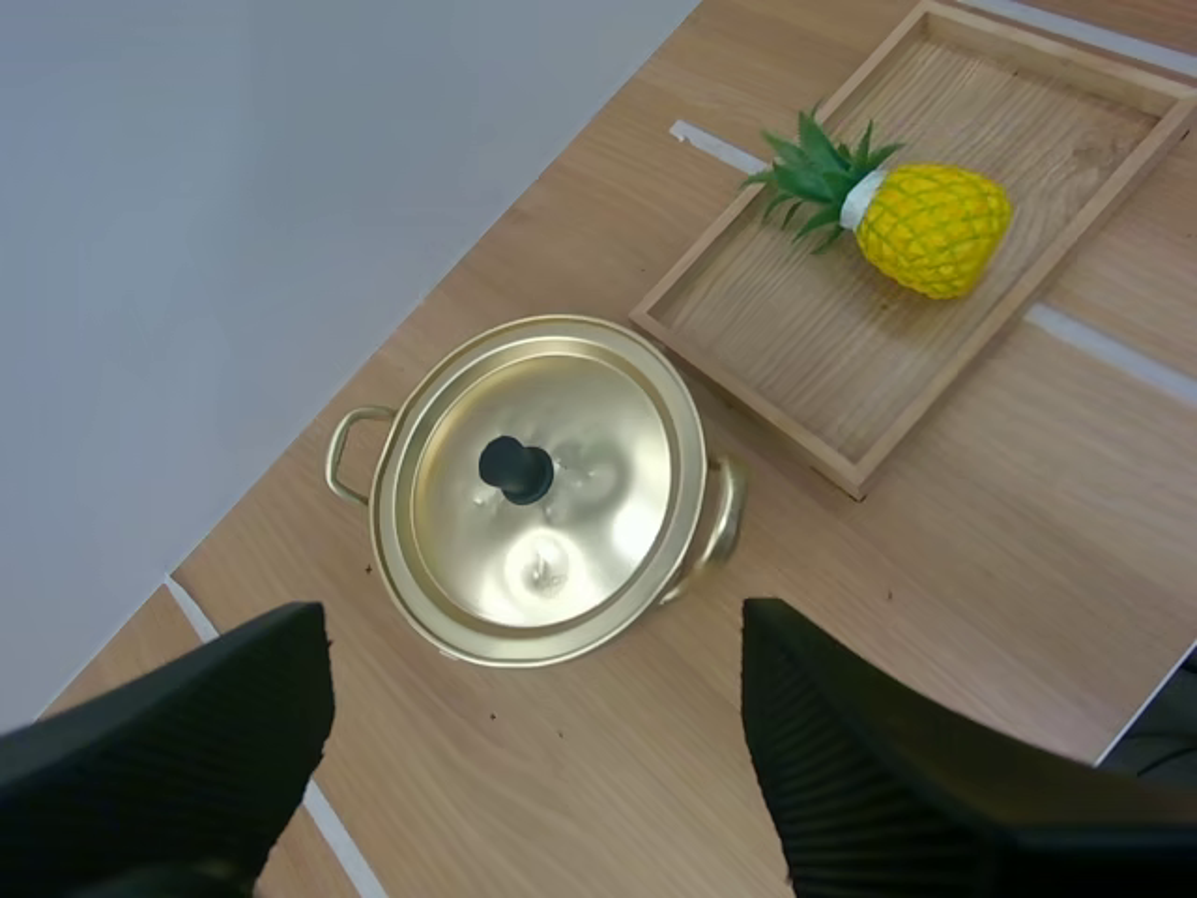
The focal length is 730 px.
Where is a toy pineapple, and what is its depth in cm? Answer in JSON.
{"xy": [928, 223], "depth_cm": 33.4}
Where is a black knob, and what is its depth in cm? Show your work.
Position in the image: (513, 466)
Edges: (489, 446), (546, 490)
Apparent size = √((546 - 489)² + (490 - 446)²) = 72 px
Physical size ≈ 3.3 cm
Distance = focal length · physical size / apparent size = 730 · 3.3 / 72 = 33.5 cm
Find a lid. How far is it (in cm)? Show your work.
Position in the image: (537, 496)
Edges: (411, 618), (667, 363)
Apparent size = √((667 - 411)² + (618 - 363)²) = 361 px
Physical size ≈ 16.8 cm
Distance = focal length · physical size / apparent size = 730 · 16.8 / 361 = 34.0 cm
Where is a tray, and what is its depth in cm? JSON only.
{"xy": [842, 356], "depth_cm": 38.4}
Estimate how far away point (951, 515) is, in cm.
34.8
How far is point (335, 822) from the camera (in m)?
0.392
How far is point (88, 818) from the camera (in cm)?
6.7
